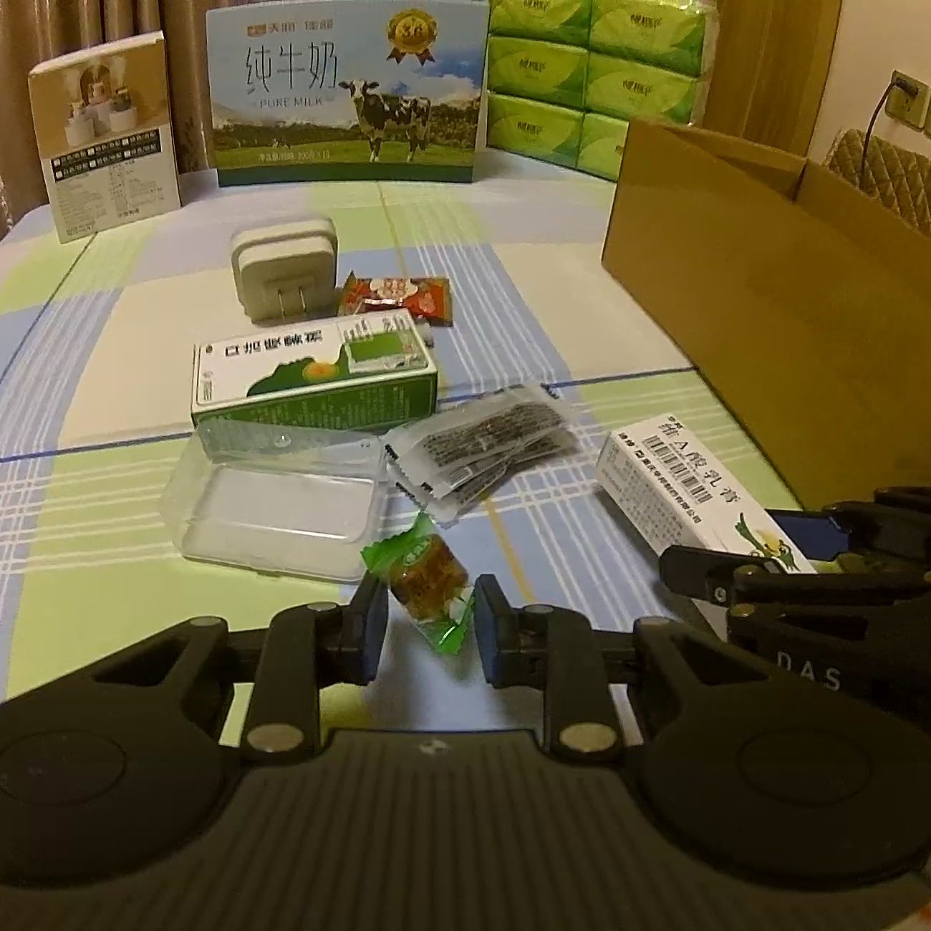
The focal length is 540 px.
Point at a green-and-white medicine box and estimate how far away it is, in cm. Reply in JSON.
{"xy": [365, 369], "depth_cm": 24.0}
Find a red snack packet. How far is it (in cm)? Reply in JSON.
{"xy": [425, 296], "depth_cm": 32.0}
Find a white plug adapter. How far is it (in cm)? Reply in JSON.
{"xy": [281, 263], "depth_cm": 27.7}
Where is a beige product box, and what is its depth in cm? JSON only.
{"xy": [102, 121], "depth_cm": 33.9}
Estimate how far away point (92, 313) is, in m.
0.319
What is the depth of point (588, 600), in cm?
20.1
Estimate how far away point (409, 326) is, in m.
0.266
